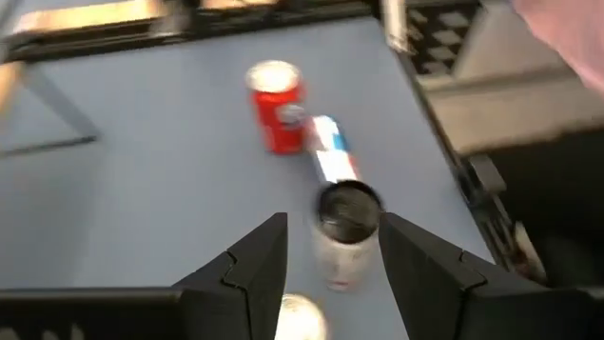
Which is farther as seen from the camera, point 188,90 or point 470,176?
point 188,90

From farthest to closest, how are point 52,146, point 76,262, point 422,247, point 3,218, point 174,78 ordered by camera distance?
point 174,78 → point 52,146 → point 3,218 → point 76,262 → point 422,247

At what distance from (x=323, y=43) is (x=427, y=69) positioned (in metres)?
0.301

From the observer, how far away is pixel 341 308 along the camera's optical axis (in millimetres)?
338

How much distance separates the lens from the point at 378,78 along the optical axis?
1.763 feet

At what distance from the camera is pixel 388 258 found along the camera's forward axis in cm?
9.5

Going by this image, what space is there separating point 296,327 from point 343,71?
44.3 centimetres

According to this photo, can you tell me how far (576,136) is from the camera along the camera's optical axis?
0.589 m

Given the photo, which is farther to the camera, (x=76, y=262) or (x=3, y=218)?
(x=3, y=218)

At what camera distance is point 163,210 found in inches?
16.32

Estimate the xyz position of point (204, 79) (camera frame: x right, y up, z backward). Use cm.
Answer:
(-17.5, 16.3, -55.7)

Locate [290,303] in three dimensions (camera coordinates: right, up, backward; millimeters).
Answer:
(-9, -103, -238)

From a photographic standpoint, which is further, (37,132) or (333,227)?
(37,132)

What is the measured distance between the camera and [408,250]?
81 mm

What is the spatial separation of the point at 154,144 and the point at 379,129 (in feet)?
1.145

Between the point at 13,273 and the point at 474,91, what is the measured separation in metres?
1.838

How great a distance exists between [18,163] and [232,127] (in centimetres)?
32.9

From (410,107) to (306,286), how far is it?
32.4cm

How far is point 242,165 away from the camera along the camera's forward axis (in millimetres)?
450

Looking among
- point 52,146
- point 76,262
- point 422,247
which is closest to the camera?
point 422,247

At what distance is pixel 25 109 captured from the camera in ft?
1.760

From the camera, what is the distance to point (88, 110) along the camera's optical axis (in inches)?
20.82

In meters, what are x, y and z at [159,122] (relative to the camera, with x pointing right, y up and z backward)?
(-0.234, 0.078, -0.505)
